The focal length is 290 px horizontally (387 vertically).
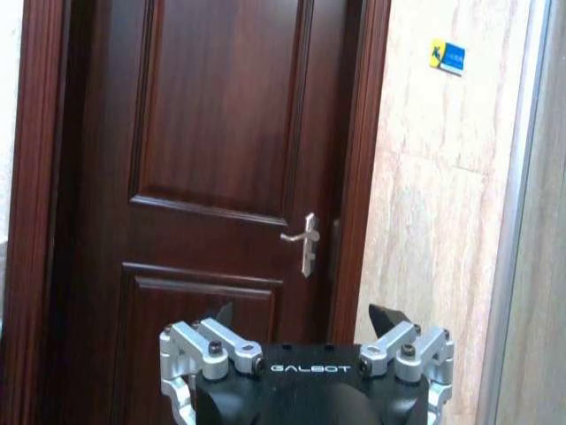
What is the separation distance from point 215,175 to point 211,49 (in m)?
0.26

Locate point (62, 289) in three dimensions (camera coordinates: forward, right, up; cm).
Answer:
(68.0, -54.3, -13.6)

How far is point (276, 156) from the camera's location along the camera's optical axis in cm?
83.9

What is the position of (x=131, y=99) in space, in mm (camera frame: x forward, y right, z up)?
(739, -409, 223)

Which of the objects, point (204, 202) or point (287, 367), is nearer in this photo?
point (287, 367)

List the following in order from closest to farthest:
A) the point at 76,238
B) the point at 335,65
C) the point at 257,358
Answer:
the point at 257,358 < the point at 76,238 < the point at 335,65

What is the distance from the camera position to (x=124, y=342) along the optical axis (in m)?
0.76

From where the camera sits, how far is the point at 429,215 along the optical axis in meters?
0.86

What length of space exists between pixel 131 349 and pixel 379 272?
2.315 ft

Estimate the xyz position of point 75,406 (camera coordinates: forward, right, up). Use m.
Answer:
(0.742, -0.559, -0.377)

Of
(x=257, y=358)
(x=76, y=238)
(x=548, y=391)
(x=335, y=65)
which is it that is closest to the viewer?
(x=257, y=358)

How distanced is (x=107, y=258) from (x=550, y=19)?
1.41 m

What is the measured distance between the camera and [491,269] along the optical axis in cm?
92.9

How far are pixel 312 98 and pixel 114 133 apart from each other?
1.785 ft

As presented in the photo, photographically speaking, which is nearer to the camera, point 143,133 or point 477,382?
point 143,133

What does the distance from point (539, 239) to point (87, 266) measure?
1.38 metres

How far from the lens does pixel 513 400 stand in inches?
37.65

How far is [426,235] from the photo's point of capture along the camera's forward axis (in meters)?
0.86

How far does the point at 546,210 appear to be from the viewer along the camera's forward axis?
0.96 m

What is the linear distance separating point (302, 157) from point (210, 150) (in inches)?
10.45

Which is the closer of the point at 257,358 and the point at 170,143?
the point at 257,358

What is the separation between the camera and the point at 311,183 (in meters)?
0.87

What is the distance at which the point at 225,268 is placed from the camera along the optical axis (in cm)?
81.6
